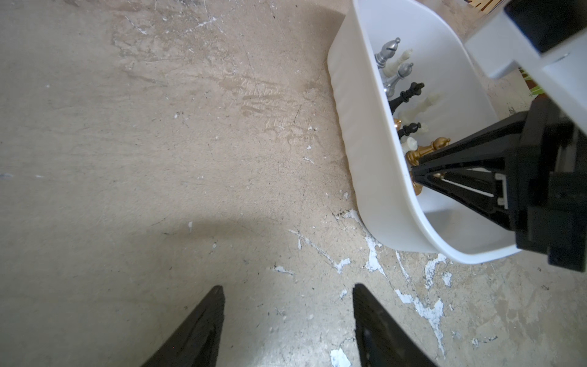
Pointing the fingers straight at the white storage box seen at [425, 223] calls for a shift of 3.2 inches to the right and 0.4 inches up.
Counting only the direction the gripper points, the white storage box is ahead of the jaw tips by 1.5 inches.
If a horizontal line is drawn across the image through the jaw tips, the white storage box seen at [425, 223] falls above it.
